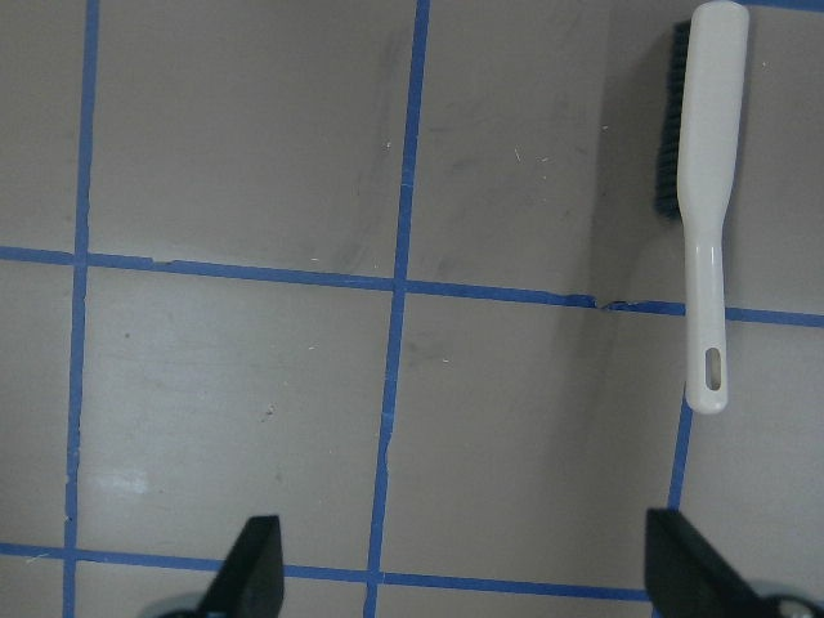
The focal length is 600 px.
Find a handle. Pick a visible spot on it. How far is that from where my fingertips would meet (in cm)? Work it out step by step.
Where the fingertips would meet: at (459, 526), depth ≈ 16.0 cm
Handle: at (702, 260), depth ≈ 40.0 cm
Forward = object depth − fingertip depth = 40.0 − 16.0 = 24.0 cm
Right of the fingertips ≈ 18.1 cm
Down from the fingertips ≈ -9.2 cm
Total distance = √(forward² + right² + down²) = √(24.0² + 18.1² + (-9.2)²) = 31.4 cm
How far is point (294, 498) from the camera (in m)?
0.479
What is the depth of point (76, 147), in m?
0.444
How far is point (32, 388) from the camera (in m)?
0.464
